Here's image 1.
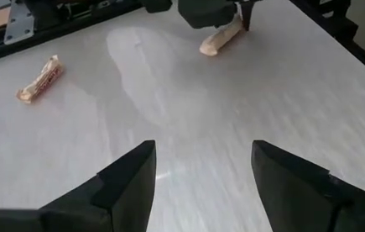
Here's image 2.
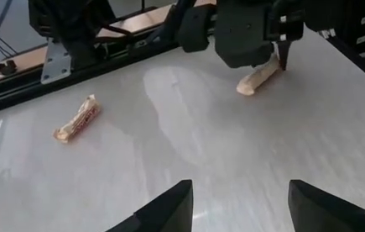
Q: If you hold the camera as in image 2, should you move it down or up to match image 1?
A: down
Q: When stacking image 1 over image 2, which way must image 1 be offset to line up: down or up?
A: down
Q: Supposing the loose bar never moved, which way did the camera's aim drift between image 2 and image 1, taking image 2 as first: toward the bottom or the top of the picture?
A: the bottom
